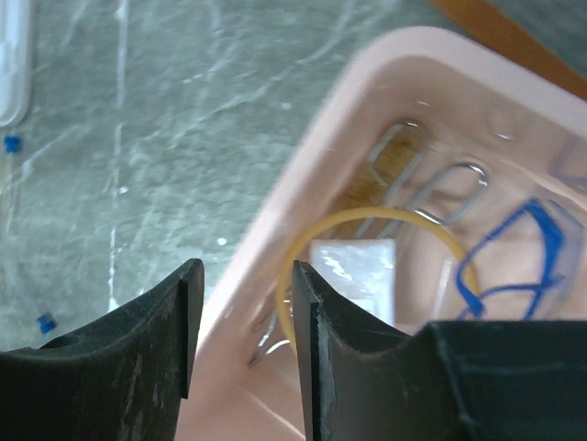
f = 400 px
Question: Left or right of the gripper: the small blue cap located at (11, 141)?
Answer: left

Question: tcp to the small blue cap located at (11, 141) along the approach axis, how far
Answer: 0.242 metres

